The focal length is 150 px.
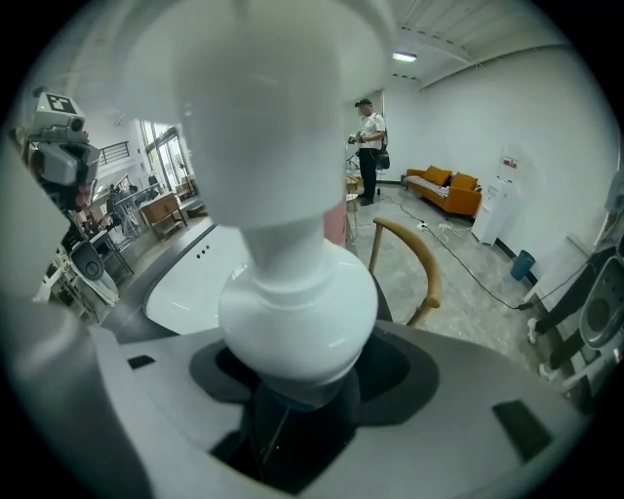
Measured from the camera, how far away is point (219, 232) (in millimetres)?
405

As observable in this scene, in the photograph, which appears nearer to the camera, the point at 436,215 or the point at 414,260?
the point at 414,260

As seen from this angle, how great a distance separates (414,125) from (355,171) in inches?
79.98

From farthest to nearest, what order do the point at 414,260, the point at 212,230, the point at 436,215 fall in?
the point at 436,215
the point at 414,260
the point at 212,230

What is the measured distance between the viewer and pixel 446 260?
3.842 ft

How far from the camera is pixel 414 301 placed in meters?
0.915

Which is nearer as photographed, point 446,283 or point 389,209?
point 446,283

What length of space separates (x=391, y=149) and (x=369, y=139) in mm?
1989

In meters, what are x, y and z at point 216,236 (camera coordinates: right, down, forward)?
(-0.281, -0.032, 0.391)

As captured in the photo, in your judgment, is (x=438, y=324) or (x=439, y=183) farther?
(x=439, y=183)

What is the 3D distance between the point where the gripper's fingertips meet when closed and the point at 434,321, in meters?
1.153

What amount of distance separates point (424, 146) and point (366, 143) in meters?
2.205

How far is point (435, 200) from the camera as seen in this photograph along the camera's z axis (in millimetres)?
2021

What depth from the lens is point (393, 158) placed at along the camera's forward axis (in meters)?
3.243

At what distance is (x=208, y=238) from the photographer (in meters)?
0.372

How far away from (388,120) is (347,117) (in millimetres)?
1041

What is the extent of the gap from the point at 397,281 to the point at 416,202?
2.251 meters

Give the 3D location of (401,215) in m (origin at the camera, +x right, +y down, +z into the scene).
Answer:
(1.359, -0.473, 1.996)

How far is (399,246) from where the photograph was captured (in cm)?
142.7

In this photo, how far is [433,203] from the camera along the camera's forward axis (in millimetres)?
2386

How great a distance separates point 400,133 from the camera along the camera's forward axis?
2827 mm

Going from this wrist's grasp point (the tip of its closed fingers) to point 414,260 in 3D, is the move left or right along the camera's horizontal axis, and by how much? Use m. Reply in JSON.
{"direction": "right", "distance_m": 0.994}

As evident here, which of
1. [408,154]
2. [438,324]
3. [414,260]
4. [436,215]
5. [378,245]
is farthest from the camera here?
[408,154]

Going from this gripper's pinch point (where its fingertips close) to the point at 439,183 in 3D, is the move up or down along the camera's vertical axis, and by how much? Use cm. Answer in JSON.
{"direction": "up", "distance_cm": 126.8}

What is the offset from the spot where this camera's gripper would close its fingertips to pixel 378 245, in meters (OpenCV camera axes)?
(0.290, -0.061, 0.479)

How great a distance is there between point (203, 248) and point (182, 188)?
5.130m

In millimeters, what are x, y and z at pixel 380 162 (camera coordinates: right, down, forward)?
(1171, -1437, 2145)
